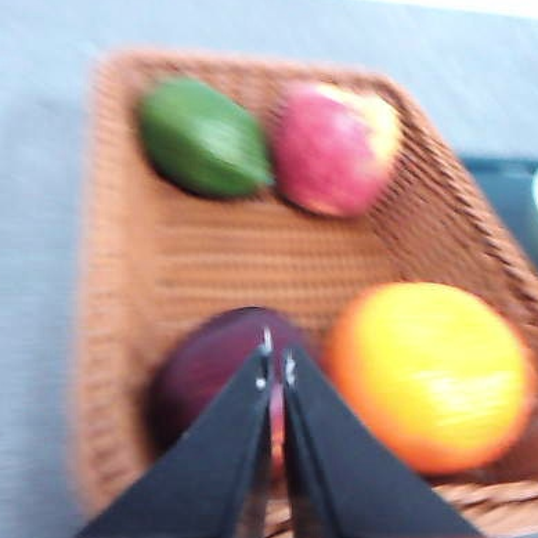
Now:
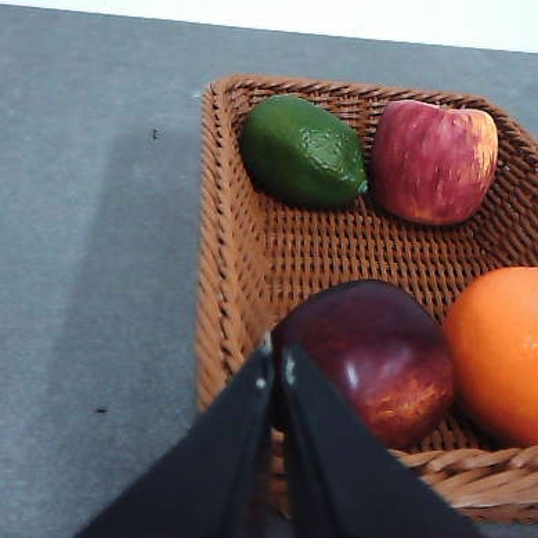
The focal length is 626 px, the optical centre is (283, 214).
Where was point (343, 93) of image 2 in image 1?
[247, 70]
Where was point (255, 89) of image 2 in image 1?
[153, 67]
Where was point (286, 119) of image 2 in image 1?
[184, 109]
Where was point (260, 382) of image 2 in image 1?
on the gripper
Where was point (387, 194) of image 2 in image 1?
[289, 184]
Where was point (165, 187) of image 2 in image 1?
[59, 171]
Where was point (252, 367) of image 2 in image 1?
on the gripper
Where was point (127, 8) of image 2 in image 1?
out of view
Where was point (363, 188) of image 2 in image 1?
[264, 179]
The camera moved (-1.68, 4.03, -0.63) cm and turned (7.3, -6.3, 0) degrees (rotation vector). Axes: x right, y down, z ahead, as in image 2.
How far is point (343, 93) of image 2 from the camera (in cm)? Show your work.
Match in image 1: (247, 70)
Lens distortion: small
Corrected for the turn = (247, 70) rotated by (-7.3, 6.3, 0) degrees = (316, 152)
Shift in y = 152 - 93 = 59 px
Pixels from centre = 152 - 214 = -62 px
Depth = (focal length * move down - pixels from centre * move ahead) / shift = (626 * 4.03 - (-62) * (-0.63)) / 59 = (2522.78 - 39.06) / 59 = 2483.72 / 59 = 42.1 cm
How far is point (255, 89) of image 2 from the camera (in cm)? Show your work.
Match in image 1: (153, 67)
Lens distortion: small
Corrected for the turn = (153, 67) rotated by (-7.3, 6.3, 0) degrees = (226, 151)
Shift in y = 151 - 89 = 62 px
Pixels from centre = 151 - 214 = -63 px
Depth = (focal length * move down - pixels from centre * move ahead) / shift = (626 * 4.03 - (-63) * (-0.63)) / 62 = (2522.78 - 39.69) / 62 = 2483.09 / 62 = 40.0 cm
